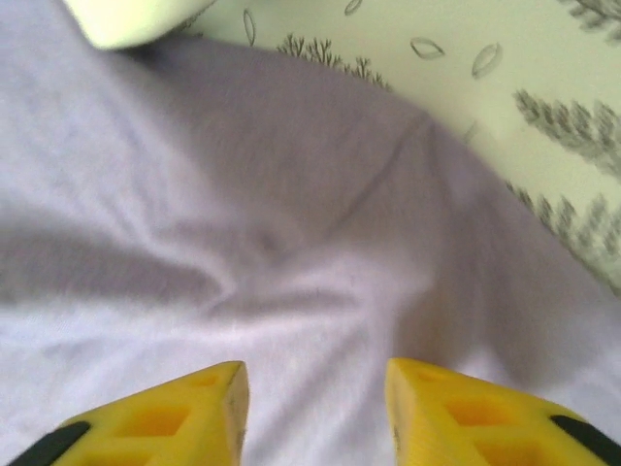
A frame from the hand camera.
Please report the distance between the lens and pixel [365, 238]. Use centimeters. It's 9.7 centimeters away.
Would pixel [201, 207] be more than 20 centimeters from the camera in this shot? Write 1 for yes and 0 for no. 0
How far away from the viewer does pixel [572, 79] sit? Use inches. Depth: 2.9 inches.
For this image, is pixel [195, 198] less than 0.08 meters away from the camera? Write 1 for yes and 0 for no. 0
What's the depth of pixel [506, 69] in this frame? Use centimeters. Maybe 7.6 centimeters.
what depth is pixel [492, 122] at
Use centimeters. Looks like 7.9 centimeters.
